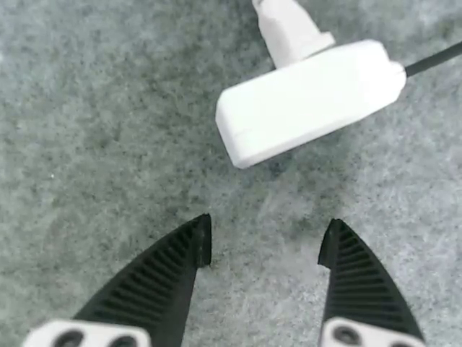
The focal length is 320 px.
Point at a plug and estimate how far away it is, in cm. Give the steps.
Location: (289, 25)
Edges: (262, 36), (310, 16)
Span in the image = √((310 - 262)² + (36 - 16)²) = 52 px
Real span ≈ 1.7 cm
Distance = focal length × real span / span in the image = 320 × 1.7 / 52 = 10.5 cm
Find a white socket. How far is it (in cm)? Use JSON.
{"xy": [310, 97], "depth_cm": 8.6}
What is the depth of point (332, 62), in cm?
8.7
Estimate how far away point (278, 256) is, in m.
0.13
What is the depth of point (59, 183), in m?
0.12
